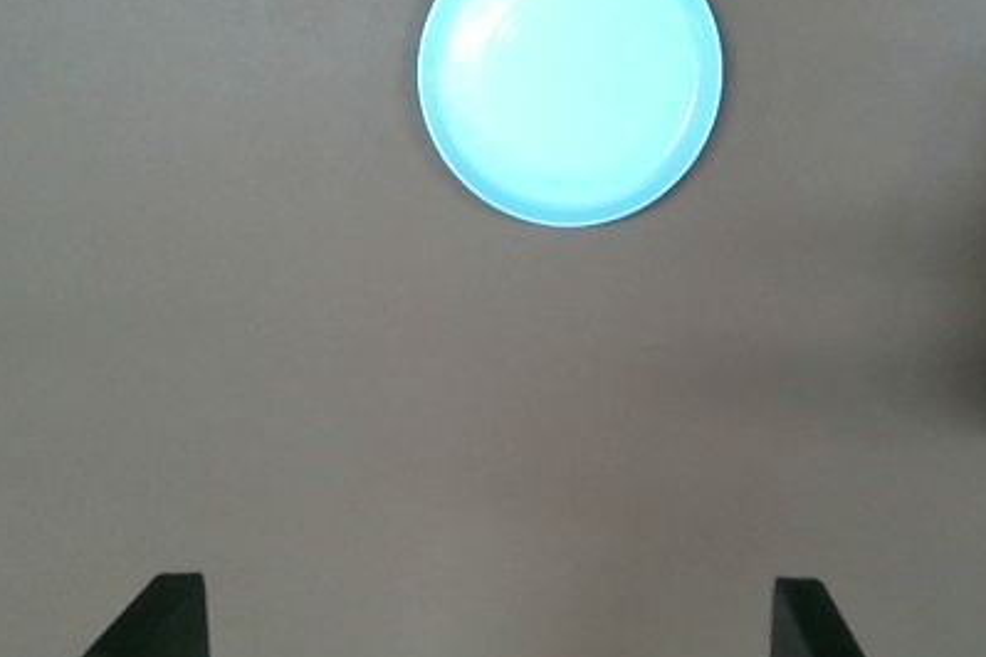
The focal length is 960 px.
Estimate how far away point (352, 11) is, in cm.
60.0
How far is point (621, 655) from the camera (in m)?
0.670
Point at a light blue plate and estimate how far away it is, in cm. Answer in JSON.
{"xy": [572, 48], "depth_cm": 58.8}
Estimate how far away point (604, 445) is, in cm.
64.3
